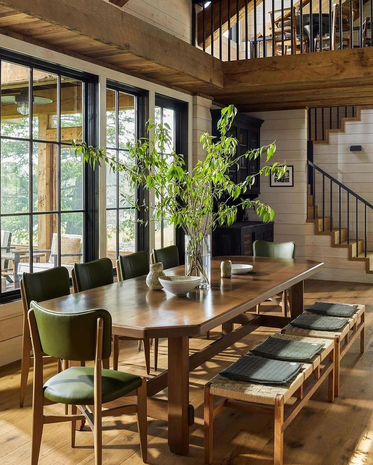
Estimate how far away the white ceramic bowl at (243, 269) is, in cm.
407.4
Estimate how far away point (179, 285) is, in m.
3.164
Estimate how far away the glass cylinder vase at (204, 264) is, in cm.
340.6
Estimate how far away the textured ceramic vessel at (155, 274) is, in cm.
340.6
